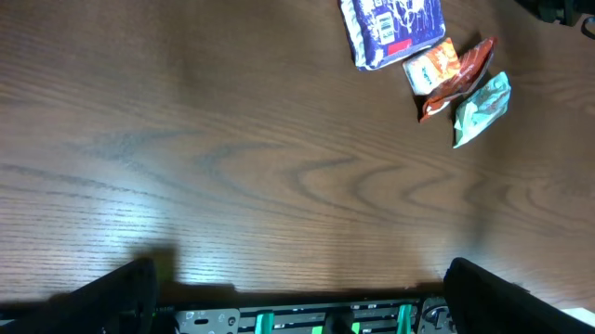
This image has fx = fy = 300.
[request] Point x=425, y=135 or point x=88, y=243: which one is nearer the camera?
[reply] Point x=88, y=243.
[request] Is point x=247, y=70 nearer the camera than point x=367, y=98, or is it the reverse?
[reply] Point x=247, y=70.
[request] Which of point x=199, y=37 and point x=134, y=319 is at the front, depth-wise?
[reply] Point x=134, y=319.
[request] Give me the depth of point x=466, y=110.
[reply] Approx. 488mm.
